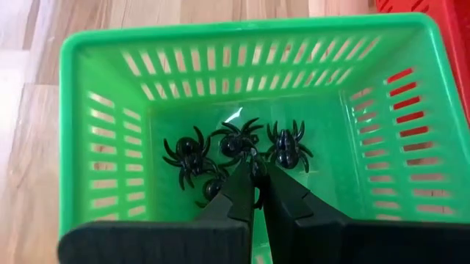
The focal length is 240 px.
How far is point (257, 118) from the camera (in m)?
0.14
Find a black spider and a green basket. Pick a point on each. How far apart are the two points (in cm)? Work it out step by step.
Black spider: pixel (192, 160), depth ≈ 13.2 cm
Green basket: pixel (349, 74), depth ≈ 13.4 cm
Gap across the image ≈ 10.1 cm
Depth gap = 13.4 − 13.2 = 0.2 cm
Distance = √(gap across the image² + depth gap²) = √(10.1² + 0.2²) = 10.1 cm
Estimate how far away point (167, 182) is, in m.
0.13
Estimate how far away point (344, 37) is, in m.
0.10
